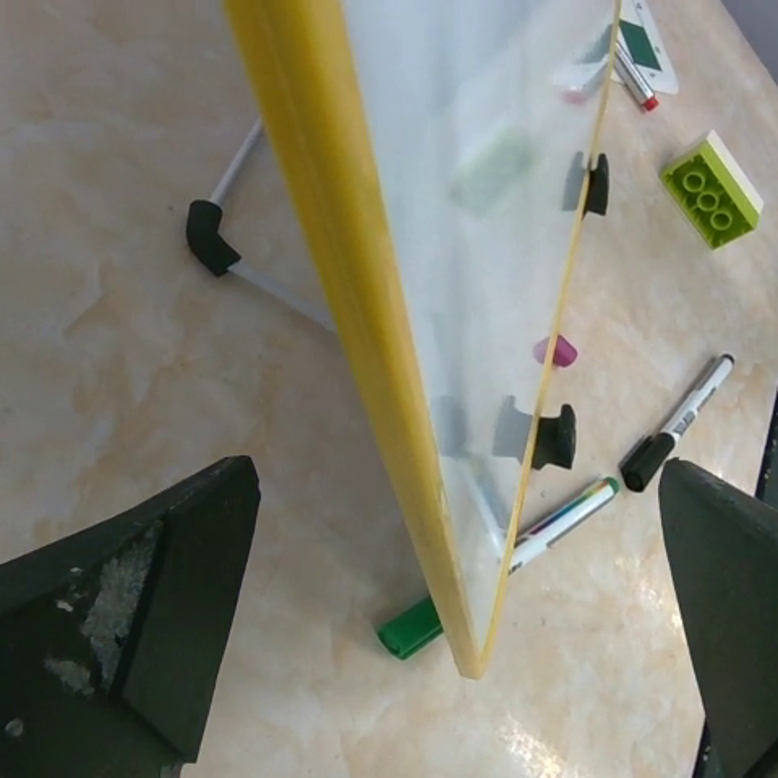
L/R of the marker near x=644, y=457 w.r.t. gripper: Right
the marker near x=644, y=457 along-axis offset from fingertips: 114 mm
